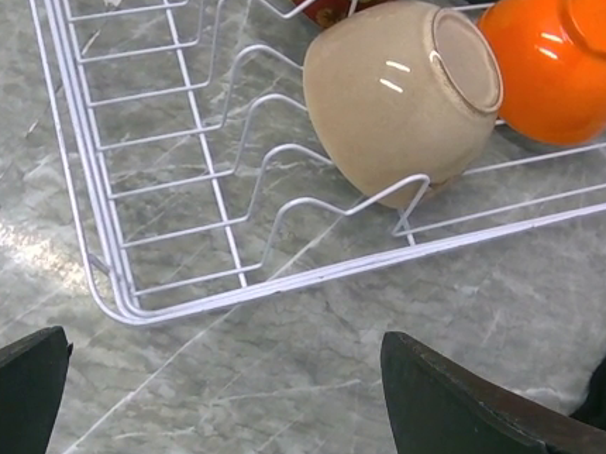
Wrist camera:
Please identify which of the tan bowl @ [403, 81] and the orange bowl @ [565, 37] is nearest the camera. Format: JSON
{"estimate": "tan bowl"}

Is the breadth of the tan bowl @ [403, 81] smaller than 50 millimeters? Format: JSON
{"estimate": false}

